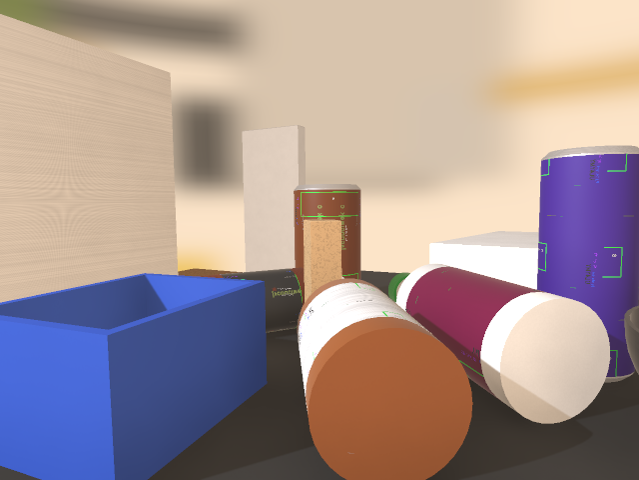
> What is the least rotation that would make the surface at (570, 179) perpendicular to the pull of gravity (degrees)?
90
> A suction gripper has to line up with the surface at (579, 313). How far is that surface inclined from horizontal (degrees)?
90
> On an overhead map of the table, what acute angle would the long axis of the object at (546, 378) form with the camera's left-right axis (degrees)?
78
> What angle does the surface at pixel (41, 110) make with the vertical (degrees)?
0
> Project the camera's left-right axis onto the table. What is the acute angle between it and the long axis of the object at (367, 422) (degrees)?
85
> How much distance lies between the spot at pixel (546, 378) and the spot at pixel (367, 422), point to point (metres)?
0.099
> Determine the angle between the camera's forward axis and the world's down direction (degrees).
85
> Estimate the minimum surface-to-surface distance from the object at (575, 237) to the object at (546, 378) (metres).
0.011
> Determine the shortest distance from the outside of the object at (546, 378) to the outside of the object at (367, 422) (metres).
0.020
